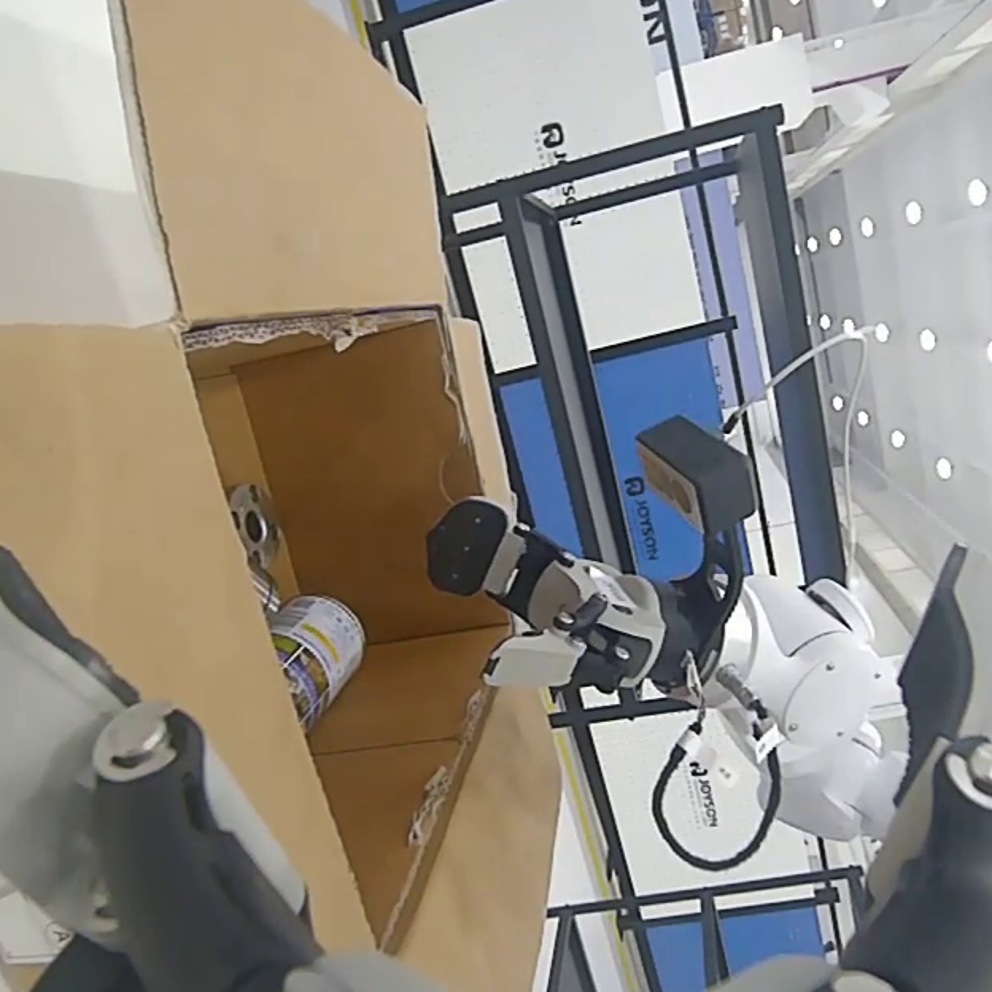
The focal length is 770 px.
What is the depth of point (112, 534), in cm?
17.8
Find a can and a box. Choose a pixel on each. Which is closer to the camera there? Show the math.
Can: at (317, 639), depth ≈ 44.6 cm
Box: at (310, 366), depth ≈ 51.5 cm
Comparison: 44.6 < 51.5
Closer to the camera: can
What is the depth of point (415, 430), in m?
0.518
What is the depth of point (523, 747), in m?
0.485
